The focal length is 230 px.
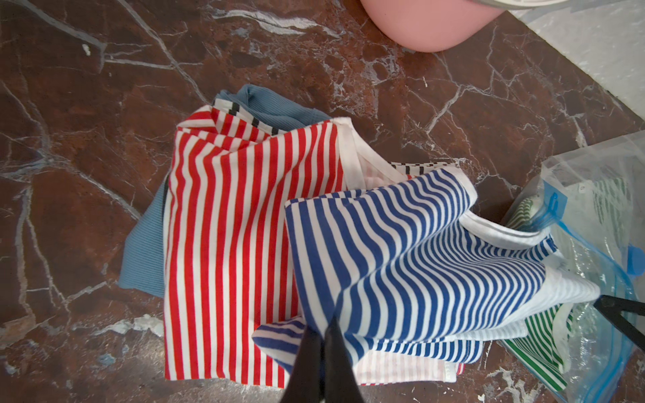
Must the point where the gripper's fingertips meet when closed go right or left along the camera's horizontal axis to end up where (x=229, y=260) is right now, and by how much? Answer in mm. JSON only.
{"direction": "left", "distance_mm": 61}

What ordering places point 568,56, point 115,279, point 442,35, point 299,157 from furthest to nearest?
point 568,56 > point 442,35 > point 115,279 > point 299,157

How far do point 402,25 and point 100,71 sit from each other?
270 mm

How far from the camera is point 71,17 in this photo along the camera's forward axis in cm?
18.1

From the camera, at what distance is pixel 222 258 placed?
150 mm

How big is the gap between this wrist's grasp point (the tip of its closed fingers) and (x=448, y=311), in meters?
0.09

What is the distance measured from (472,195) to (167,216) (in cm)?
23.2

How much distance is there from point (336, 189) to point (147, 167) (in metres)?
0.16

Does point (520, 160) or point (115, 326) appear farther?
point (520, 160)

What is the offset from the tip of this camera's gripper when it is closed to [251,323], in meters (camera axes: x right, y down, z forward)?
(-0.048, 0.029, 0.060)

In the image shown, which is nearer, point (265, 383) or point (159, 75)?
point (265, 383)

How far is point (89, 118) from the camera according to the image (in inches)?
7.10

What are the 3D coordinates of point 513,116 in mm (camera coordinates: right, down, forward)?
(261, -107, 306)

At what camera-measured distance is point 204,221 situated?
14.7 cm

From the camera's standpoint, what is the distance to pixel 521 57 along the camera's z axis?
0.32 metres

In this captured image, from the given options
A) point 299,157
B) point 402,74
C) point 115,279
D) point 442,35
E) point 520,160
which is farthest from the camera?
point 520,160

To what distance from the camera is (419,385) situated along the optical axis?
0.24m

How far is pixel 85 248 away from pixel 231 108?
153mm

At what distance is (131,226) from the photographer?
7.25 inches

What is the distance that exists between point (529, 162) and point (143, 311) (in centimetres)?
46.7

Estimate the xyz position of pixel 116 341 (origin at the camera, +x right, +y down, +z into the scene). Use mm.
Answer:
(-161, 104, 177)

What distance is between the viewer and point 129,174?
18.6 centimetres

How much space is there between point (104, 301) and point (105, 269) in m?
0.02

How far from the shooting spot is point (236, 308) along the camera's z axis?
6.07 inches

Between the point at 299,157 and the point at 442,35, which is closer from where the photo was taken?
the point at 299,157

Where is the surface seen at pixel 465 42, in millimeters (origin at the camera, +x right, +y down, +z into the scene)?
(185, -190, 290)

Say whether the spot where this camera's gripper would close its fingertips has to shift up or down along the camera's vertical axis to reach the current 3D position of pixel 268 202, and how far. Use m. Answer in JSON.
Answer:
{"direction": "up", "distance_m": 0.049}
